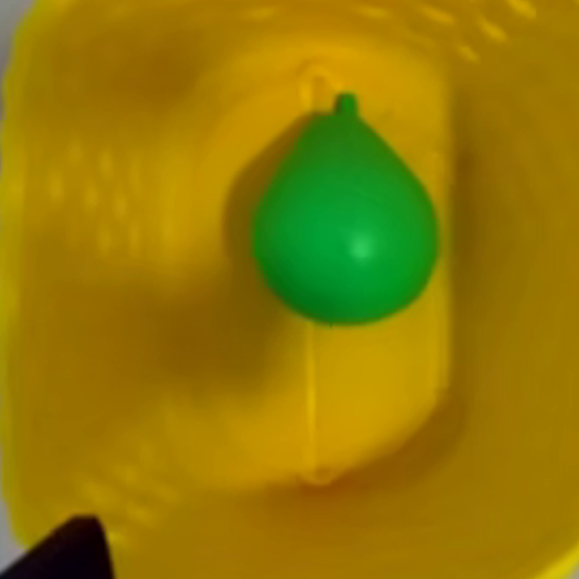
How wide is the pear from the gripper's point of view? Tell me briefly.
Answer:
Around 6.4 centimeters, I'd say.
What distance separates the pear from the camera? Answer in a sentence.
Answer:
I'd say 27.2 centimeters.
